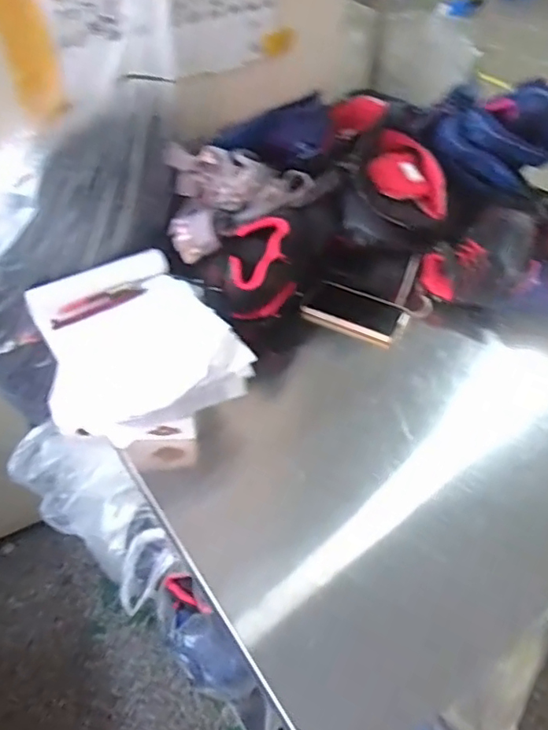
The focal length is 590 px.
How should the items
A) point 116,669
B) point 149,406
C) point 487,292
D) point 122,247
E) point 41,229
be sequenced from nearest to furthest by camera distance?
1. point 149,406
2. point 41,229
3. point 122,247
4. point 487,292
5. point 116,669

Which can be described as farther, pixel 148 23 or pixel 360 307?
pixel 360 307

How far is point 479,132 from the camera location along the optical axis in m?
1.007

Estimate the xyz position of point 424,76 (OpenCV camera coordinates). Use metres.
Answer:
(0.321, -0.617, 1.286)

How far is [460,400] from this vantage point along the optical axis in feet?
3.109

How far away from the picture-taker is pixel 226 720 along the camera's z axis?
123.5 centimetres

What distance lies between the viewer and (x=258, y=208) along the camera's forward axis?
89.9cm

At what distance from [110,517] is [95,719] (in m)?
0.511

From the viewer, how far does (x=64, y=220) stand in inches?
30.82

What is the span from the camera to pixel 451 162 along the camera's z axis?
1003mm

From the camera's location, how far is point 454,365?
95.4 cm

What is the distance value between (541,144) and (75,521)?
1082 millimetres

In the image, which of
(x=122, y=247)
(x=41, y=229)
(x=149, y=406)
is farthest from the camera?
(x=122, y=247)

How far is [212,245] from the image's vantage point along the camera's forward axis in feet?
2.892

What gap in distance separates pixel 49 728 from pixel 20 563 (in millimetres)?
393

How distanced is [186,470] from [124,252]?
0.327 meters

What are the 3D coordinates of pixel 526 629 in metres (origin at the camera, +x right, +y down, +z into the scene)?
(0.341, 0.359, 0.805)

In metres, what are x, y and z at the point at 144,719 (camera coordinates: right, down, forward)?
(-0.275, 0.749, 1.240)

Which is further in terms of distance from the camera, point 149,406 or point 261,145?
point 261,145

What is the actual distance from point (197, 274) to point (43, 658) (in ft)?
3.270

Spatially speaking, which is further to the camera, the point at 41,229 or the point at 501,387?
the point at 501,387

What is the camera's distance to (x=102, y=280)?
83.8cm

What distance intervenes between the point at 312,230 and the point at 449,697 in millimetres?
696
